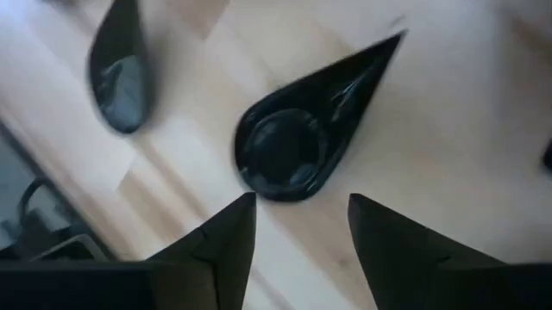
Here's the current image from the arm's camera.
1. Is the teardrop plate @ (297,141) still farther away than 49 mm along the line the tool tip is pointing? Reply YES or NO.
NO
